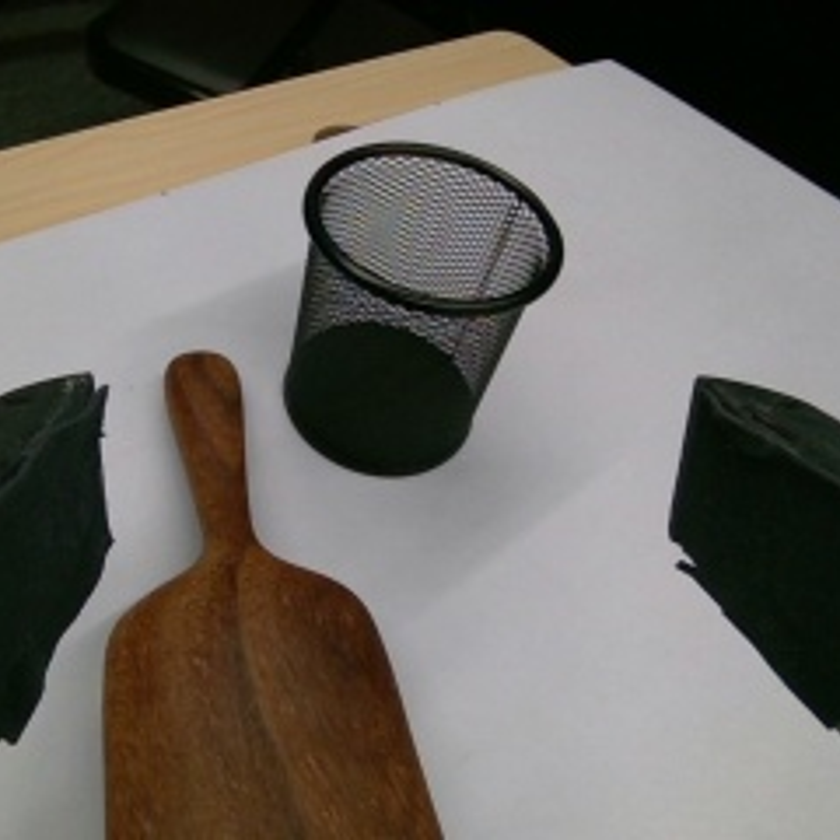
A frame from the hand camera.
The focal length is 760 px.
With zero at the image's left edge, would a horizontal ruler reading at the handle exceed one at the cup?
no

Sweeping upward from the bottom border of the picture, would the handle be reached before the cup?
yes

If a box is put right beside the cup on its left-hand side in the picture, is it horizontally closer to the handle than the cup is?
yes

